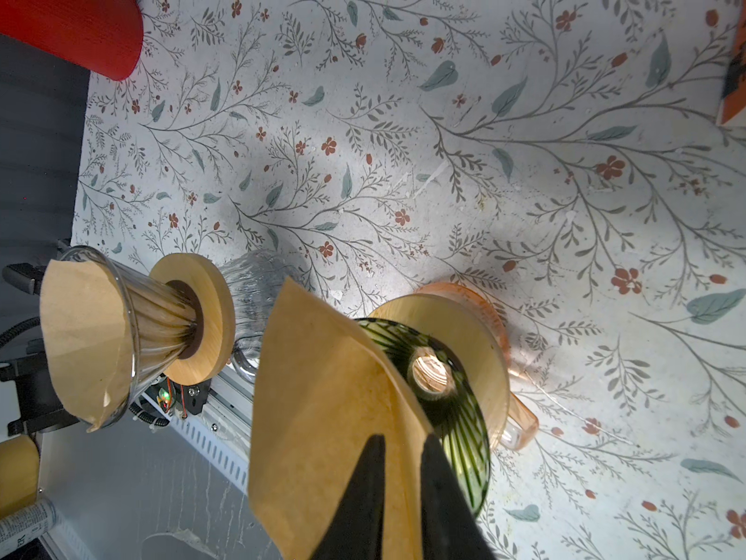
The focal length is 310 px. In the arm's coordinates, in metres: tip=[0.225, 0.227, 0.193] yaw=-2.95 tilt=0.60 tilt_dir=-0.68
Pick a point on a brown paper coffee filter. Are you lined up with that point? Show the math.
Brown paper coffee filter: pixel (85, 325)
Where the gripper would land if it went straight down: (487, 332)
Gap right in the picture ≈ -0.222 m
Gap up in the picture ≈ 0.018 m
Picture right, in the arm's axes = (cos(yaw), sin(yaw)) = (cos(-2.95), sin(-2.95)) = (-0.982, -0.190)
Picture up, in the arm's axes = (-sin(yaw), cos(yaw)) = (0.190, -0.982)
Move = gap right × picture right + gap up × picture up = -0.222 × (-0.982, -0.190) + 0.018 × (0.190, -0.982) = (0.221, 0.025) m
New position = tip + move = (0.225, 0.227) + (0.221, 0.025) = (0.446, 0.252) m
Length of the move = √(0.221² + 0.025²) = 0.222 m
Lined up (within 0.02 m)? 0.222 ≥ 0.02, so no
